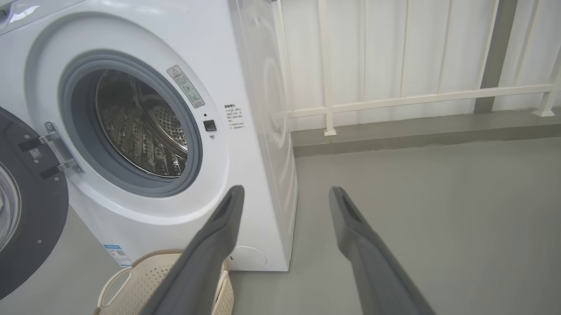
I want the one farther from the camera, the surface at (127, 103) or the surface at (336, 84).
(1) the surface at (336, 84)
(2) the surface at (127, 103)
Answer: 1
I want the one farther from the camera, the surface at (315, 45) or the surface at (368, 265).
(1) the surface at (315, 45)
(2) the surface at (368, 265)
Answer: 1
I want the one farther from the camera, the surface at (501, 271) or the surface at (330, 78).
(1) the surface at (330, 78)
(2) the surface at (501, 271)
Answer: 1
170 cm: is the surface at (383, 150) farther than that from the camera?
(1) No
(2) Yes
Answer: 1
